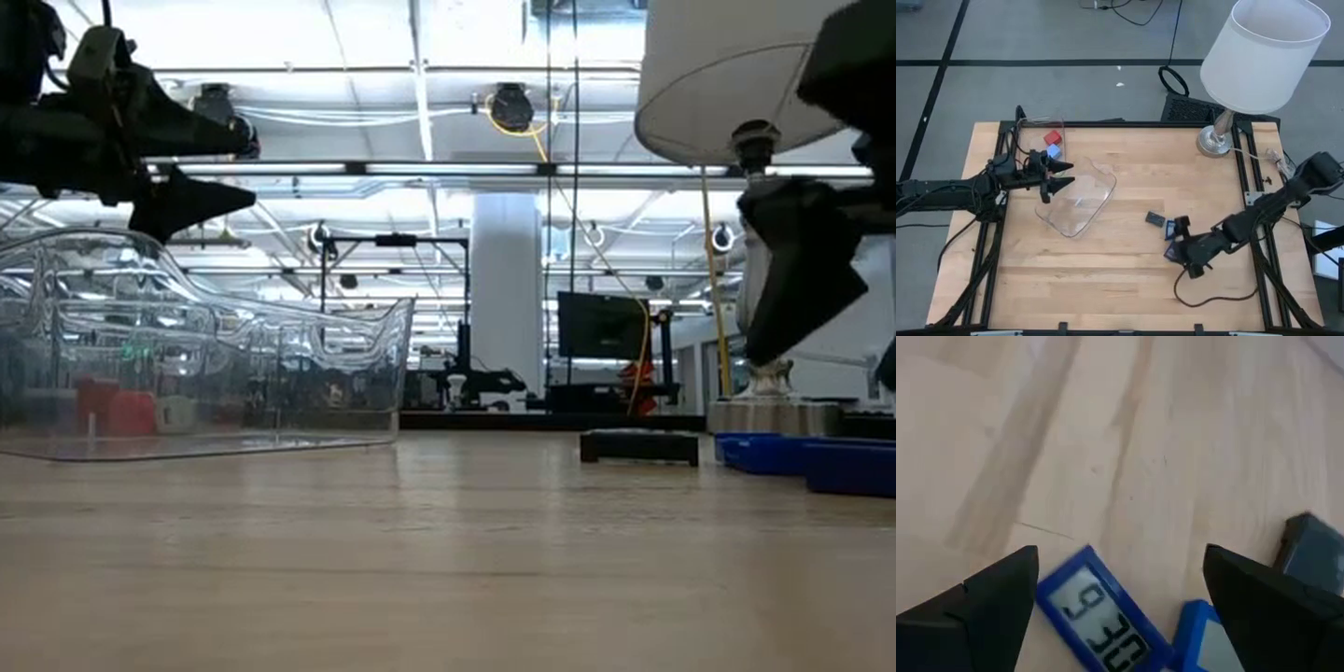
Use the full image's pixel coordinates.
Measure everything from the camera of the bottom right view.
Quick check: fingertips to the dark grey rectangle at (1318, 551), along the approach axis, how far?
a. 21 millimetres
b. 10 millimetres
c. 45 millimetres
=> c. 45 millimetres
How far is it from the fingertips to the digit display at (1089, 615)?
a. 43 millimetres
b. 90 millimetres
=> a. 43 millimetres
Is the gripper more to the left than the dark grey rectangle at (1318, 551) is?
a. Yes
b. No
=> a. Yes
